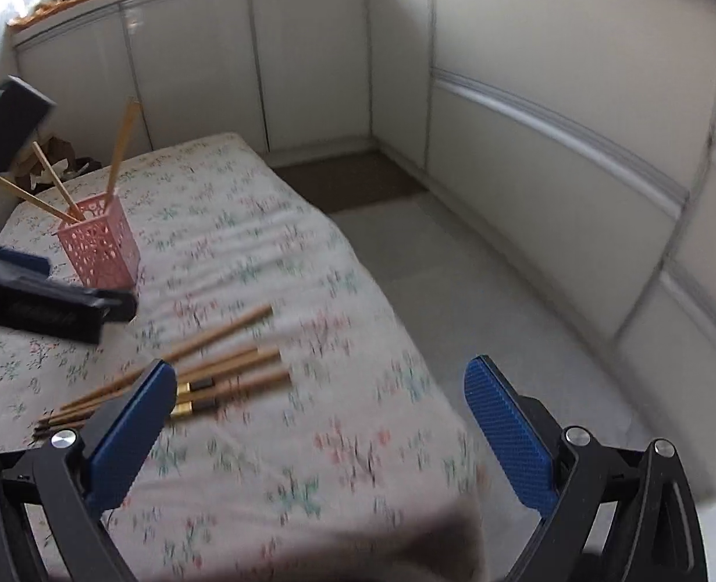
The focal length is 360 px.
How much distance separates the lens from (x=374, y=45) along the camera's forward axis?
101.1cm

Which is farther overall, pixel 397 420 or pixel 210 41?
pixel 210 41

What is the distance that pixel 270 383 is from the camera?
0.918ft

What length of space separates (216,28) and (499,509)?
1.35m

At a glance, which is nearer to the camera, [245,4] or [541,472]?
[541,472]

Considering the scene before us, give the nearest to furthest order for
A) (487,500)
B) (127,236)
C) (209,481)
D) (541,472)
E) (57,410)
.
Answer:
1. (541,472)
2. (209,481)
3. (57,410)
4. (127,236)
5. (487,500)

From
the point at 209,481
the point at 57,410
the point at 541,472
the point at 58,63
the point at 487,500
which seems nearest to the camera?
the point at 541,472

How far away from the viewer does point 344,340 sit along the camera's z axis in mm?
313

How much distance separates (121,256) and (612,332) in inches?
31.33

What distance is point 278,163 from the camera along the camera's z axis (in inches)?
48.35

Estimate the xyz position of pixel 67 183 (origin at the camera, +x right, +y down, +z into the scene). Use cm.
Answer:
(-64.5, -23.1, 58.2)

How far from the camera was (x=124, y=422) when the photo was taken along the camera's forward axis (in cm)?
7.2

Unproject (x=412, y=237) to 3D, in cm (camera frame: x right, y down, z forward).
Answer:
(14.8, -14.3, 95.5)

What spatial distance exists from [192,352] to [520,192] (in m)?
0.70

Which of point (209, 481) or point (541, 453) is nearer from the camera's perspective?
point (541, 453)

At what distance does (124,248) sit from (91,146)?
0.89 m

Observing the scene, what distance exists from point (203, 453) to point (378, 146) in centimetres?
128.3

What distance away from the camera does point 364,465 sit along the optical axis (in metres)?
0.23

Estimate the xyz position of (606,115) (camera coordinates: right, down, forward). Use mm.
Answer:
(420, -272, 433)

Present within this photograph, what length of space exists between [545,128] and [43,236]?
3.108 ft

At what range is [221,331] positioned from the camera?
0.32 meters

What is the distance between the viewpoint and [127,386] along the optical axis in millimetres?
268

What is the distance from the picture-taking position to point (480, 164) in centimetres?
79.7
